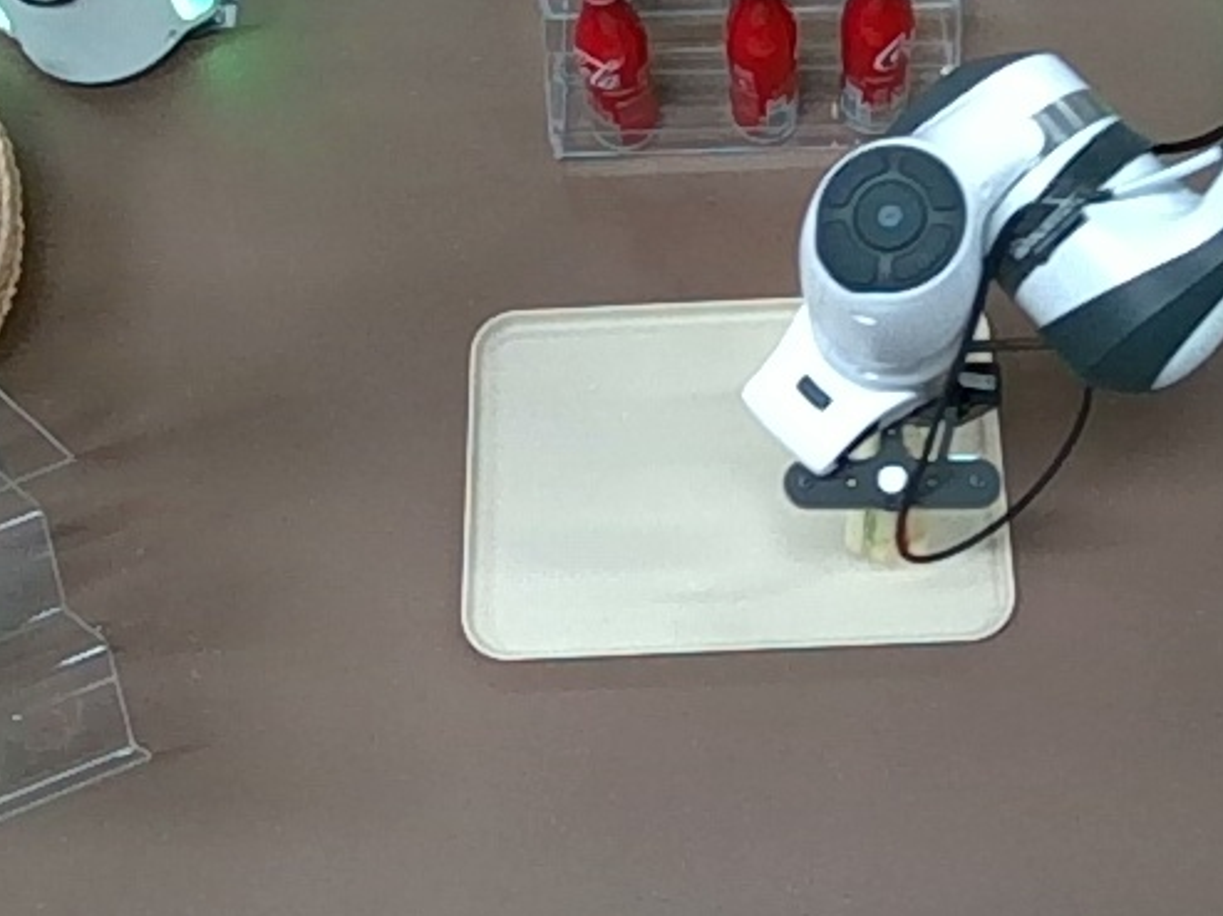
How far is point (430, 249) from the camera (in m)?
1.24
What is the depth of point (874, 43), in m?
1.14
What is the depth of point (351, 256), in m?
1.24
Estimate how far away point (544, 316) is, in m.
1.20
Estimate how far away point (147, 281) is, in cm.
123.5
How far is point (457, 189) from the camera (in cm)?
125.6
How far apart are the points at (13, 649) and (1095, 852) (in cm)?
74.3
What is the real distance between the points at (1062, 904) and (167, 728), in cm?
60.0
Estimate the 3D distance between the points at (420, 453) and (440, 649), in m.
0.15
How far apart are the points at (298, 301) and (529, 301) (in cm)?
17.6
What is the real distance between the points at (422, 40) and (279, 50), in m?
0.12
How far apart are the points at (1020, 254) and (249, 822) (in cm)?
64.2
